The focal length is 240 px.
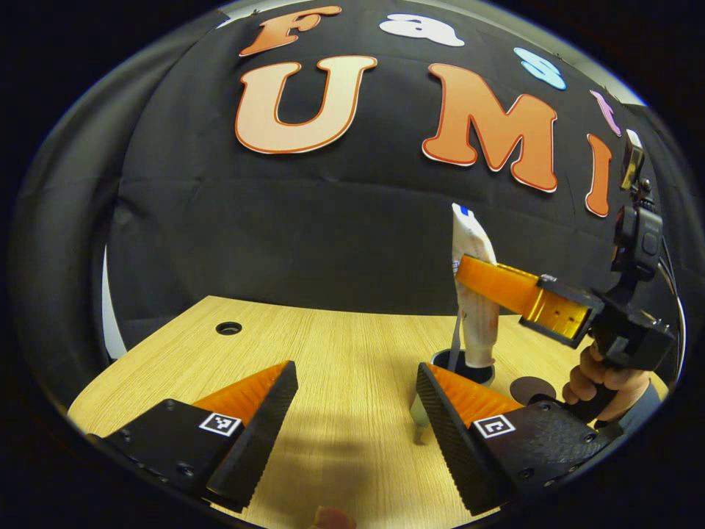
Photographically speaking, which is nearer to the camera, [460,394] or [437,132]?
[460,394]

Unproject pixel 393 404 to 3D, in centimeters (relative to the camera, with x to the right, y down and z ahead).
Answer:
(5.5, 21.6, 26.4)

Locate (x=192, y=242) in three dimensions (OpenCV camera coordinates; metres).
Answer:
(-0.398, -0.063, 0.483)

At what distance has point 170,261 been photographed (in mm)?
495

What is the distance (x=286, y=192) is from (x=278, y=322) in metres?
0.31

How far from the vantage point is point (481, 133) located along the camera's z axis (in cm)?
37.6

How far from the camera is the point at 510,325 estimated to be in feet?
1.69

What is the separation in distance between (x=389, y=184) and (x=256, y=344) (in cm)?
43.1

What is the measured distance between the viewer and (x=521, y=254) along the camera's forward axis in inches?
19.54

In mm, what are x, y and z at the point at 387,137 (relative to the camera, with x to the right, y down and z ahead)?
(68, -288, 404)

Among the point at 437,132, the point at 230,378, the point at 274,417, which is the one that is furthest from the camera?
the point at 437,132

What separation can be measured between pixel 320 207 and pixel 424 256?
253 millimetres

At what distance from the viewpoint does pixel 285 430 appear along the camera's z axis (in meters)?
0.20

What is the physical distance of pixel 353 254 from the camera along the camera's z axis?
1.643 feet

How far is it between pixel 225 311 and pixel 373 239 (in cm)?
38.9

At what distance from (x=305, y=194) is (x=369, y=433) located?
18.61 inches

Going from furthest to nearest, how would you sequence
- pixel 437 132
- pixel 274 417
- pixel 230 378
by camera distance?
pixel 437 132
pixel 230 378
pixel 274 417

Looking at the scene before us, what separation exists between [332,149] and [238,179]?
21.4 cm

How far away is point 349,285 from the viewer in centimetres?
52.9

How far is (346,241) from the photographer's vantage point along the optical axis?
490 millimetres

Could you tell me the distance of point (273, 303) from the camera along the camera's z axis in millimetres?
552

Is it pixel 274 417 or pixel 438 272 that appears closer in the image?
pixel 274 417
